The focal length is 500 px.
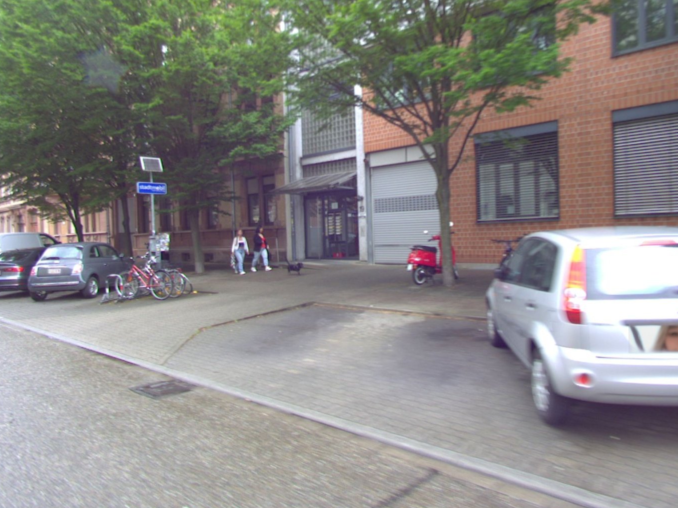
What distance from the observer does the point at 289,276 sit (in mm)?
15297

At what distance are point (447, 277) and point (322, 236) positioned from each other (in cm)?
844

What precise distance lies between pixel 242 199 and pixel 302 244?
12.9 ft

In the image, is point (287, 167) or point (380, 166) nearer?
point (380, 166)

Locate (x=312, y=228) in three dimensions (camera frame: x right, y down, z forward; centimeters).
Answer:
(-106, -101, 2005)

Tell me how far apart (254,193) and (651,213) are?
585 inches

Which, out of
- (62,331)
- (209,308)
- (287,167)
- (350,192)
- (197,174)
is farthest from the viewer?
(287,167)

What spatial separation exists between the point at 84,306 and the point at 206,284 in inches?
148

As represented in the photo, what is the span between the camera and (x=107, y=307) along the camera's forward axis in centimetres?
1206

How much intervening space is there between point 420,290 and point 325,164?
8.81 m

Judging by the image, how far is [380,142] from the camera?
648 inches

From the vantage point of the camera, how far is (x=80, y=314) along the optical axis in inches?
440

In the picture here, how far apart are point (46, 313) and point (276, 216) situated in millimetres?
9977

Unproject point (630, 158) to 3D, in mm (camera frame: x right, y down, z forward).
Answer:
(6866, -2192, 11569)

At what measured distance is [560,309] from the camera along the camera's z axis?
360 centimetres

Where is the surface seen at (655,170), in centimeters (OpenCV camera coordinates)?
(725, -186, 1125)

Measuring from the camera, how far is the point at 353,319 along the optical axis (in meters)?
8.78

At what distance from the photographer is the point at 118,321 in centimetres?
983

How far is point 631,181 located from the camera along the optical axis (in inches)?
456

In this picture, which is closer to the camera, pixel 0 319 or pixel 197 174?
pixel 0 319

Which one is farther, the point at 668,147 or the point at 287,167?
the point at 287,167

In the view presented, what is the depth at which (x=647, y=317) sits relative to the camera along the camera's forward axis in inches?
127

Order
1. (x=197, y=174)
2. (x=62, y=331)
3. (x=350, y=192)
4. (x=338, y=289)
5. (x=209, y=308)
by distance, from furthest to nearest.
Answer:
(x=350, y=192) > (x=197, y=174) > (x=338, y=289) > (x=209, y=308) > (x=62, y=331)
